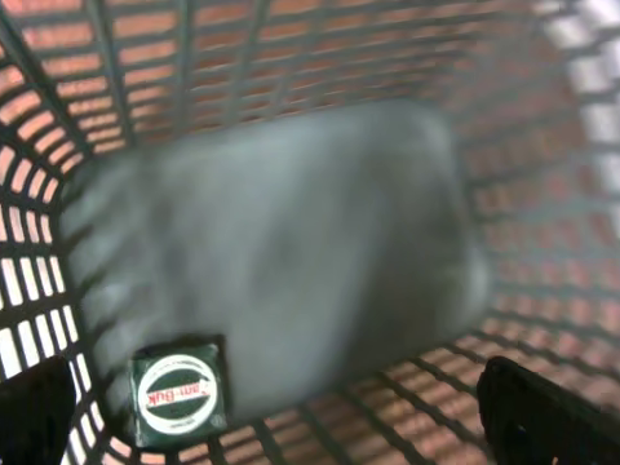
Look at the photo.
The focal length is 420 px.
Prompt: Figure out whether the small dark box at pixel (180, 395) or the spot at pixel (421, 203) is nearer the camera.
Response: the small dark box at pixel (180, 395)

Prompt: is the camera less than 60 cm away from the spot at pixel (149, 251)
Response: yes

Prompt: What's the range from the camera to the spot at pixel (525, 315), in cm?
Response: 37.6 cm

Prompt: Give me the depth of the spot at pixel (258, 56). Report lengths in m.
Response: 0.239 m

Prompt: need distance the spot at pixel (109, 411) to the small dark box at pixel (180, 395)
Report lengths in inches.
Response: 2.1 in

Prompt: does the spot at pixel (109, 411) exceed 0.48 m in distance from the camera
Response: no

